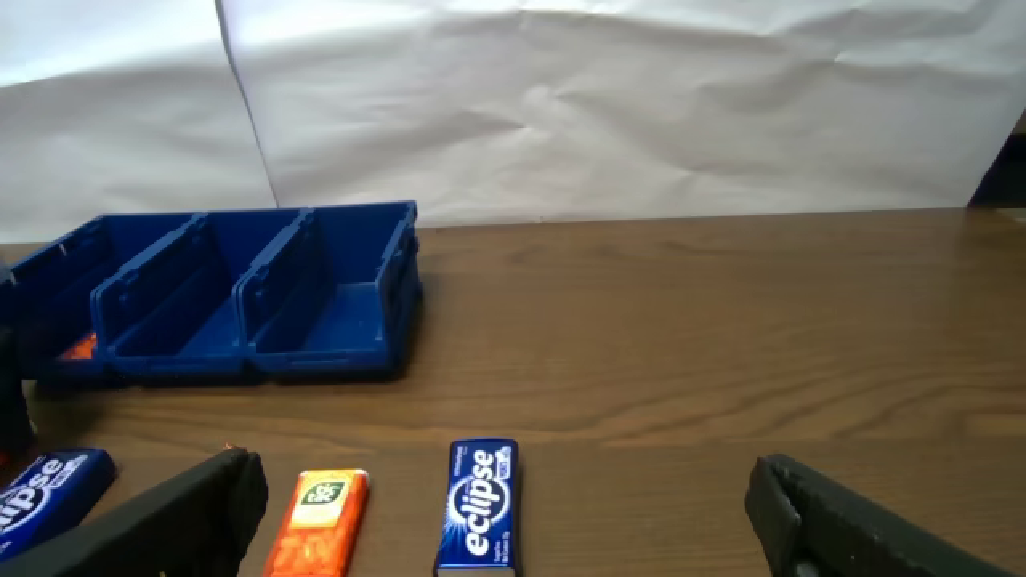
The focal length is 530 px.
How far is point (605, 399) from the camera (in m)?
0.357
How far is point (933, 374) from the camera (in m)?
0.362
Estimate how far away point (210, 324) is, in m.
0.461
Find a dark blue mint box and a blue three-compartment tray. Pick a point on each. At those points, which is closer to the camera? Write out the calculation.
Dark blue mint box: at (478, 552), depth ~ 24.2 cm
Blue three-compartment tray: at (273, 290), depth ~ 38.8 cm
Compare the depths: 24.2 < 38.8
Closer to the camera: dark blue mint box
